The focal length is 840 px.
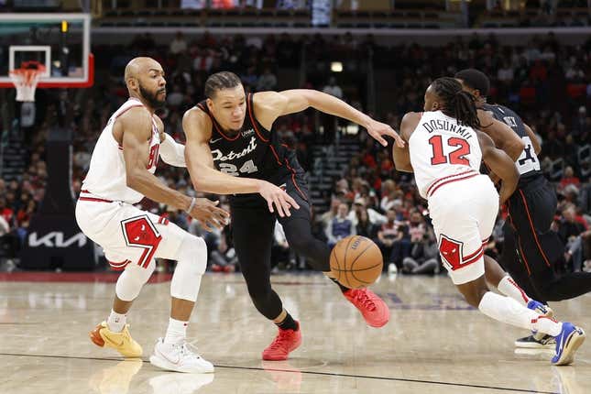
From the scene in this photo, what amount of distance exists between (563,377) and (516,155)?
1606 millimetres

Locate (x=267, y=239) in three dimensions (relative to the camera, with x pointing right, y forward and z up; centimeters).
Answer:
(-18, 534, -27)

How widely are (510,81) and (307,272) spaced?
31.0ft

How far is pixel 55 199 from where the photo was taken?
13.8 metres

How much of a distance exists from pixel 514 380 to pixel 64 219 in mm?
10466

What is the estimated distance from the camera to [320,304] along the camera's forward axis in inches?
349

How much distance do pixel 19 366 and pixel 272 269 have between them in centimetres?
983

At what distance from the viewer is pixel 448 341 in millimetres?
6102

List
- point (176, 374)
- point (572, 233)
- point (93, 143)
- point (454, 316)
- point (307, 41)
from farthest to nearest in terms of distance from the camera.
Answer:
point (307, 41)
point (93, 143)
point (572, 233)
point (454, 316)
point (176, 374)

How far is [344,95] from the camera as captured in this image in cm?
2300

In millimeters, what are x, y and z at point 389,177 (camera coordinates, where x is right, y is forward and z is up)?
(1959, 17516, 409)

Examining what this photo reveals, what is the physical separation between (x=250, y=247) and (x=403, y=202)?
1023 centimetres

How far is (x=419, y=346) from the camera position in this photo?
581 cm

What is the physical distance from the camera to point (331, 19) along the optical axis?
82.8 feet

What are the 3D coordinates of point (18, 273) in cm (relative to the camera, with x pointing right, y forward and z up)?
(-437, 1333, -121)

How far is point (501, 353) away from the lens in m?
5.58

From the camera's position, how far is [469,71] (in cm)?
587

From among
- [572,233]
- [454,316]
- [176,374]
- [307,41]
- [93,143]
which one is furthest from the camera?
[307,41]

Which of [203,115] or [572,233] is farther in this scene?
[572,233]

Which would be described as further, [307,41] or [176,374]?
[307,41]

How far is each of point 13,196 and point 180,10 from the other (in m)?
11.1

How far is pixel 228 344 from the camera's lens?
5930 millimetres

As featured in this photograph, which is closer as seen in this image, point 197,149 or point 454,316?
point 197,149
